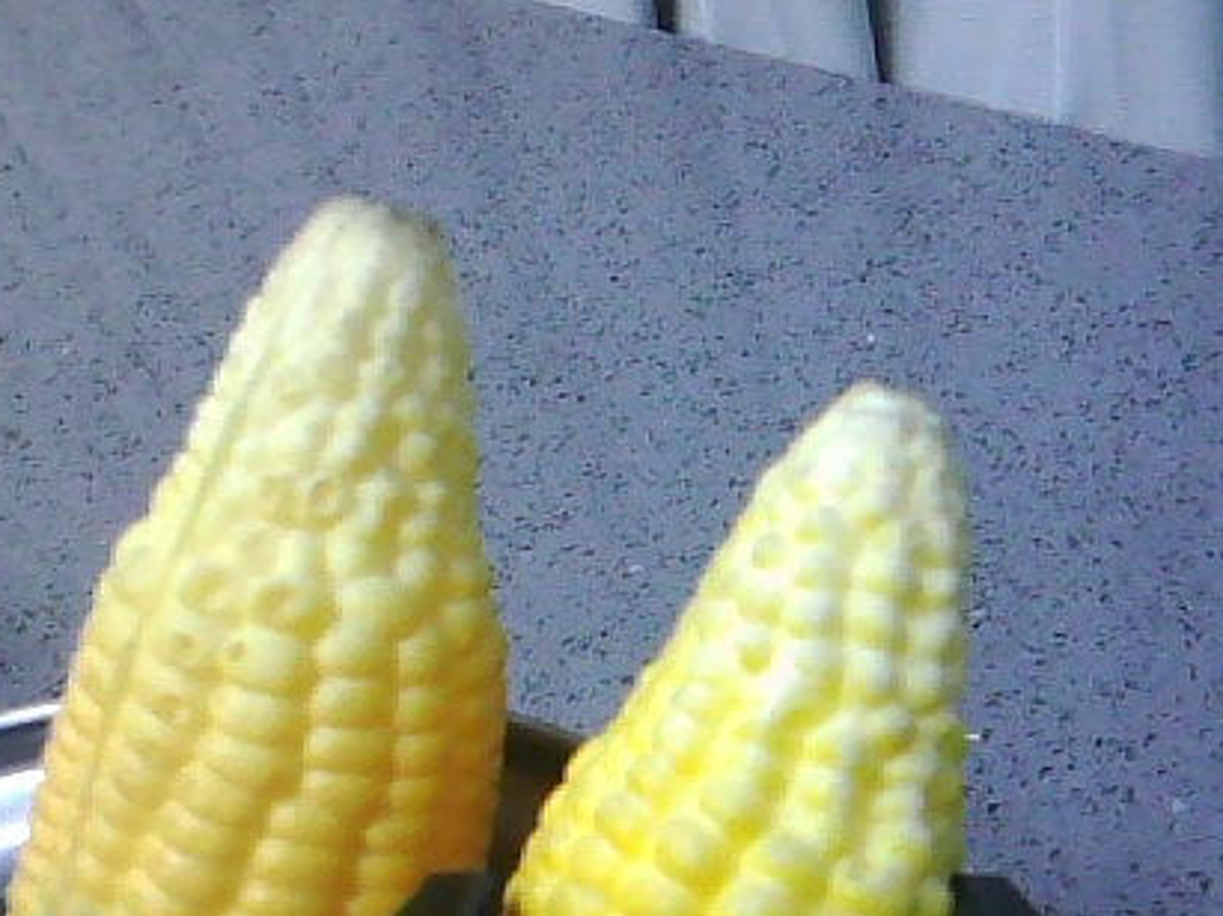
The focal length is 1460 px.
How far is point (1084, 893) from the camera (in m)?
0.29
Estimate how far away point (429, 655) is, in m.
0.12
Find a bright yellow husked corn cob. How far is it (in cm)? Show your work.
Location: (278, 739)
Edges: (64, 702), (491, 813)
Apparent span = sqrt((491 - 64)**2 + (813 - 702)**2) = 441 px
Physical span ~ 3.5 cm
Depth = focal length * physical span / apparent span = 1460 * 3.5 / 441 = 11.6 cm
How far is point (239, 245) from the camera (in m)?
0.49
